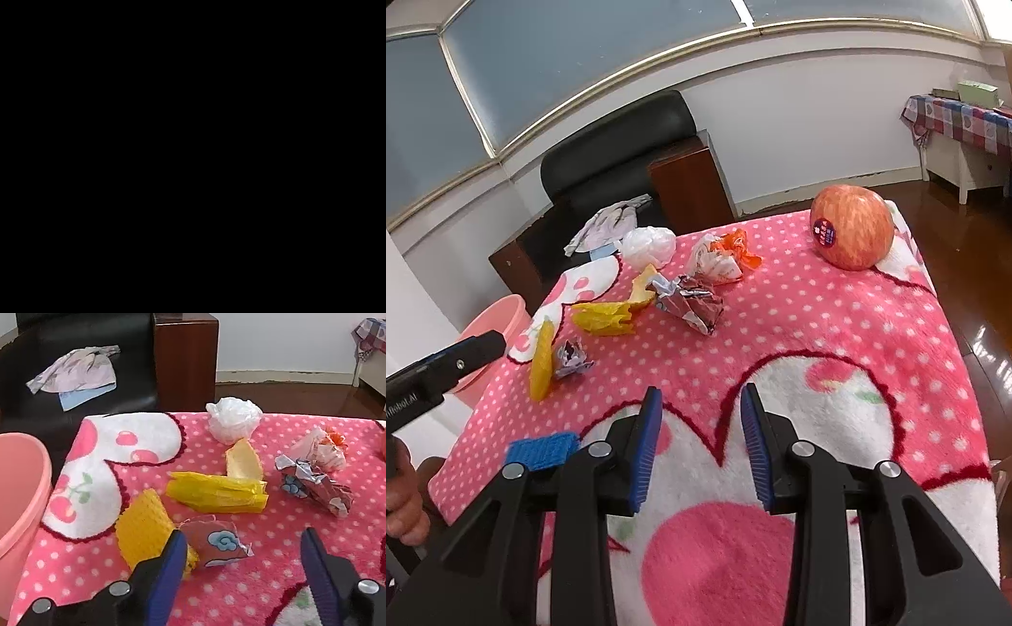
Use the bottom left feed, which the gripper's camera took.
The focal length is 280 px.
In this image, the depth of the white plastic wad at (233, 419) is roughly 31 centimeters.
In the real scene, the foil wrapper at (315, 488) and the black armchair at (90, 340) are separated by 115 centimeters, point to point.
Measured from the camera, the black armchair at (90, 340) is 106 centimeters away.
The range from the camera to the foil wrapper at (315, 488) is 25 centimeters.
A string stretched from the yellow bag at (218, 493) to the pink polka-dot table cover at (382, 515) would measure 19 centimeters.
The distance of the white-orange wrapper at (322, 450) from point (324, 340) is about 160 centimeters.
